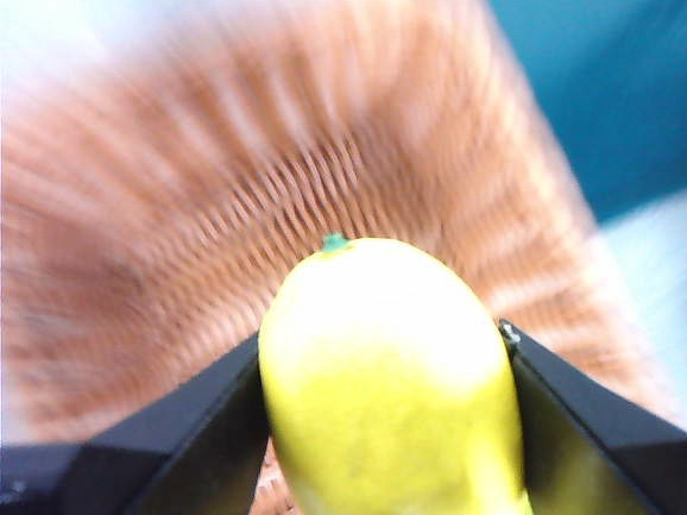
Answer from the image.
Question: How far sideways must you move the gripper to be aligned with the brown wicker basket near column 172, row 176? Answer in meters. Answer in JSON. Count right as positive.
Answer: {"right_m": -0.092}

Question: In the eye-in-hand camera, how far vertically is the brown wicker basket from the gripper's approach line? Answer in meters. Answer in JSON. Use signs: + is down.
Answer: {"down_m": -0.013}

Question: How much reach is still needed along the approach axis to get level with the brown wicker basket? Answer in meters. Answer in JSON.
Answer: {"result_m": 0.108}

Question: i need the depth for the yellow lemon
Answer in meters. Answer in JSON.
Answer: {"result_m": 0.092}

